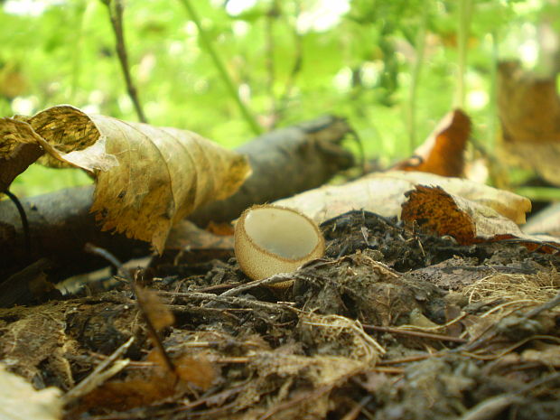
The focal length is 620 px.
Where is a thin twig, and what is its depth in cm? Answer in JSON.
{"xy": [138, 301], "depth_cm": 10.2}
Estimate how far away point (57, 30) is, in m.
0.245
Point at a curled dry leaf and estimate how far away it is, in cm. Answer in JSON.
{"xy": [443, 147], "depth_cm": 21.1}
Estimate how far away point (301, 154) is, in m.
0.232
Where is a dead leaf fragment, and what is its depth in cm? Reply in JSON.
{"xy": [394, 196], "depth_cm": 16.1}
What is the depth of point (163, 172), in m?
0.140
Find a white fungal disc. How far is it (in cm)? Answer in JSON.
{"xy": [275, 240], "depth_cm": 14.6}
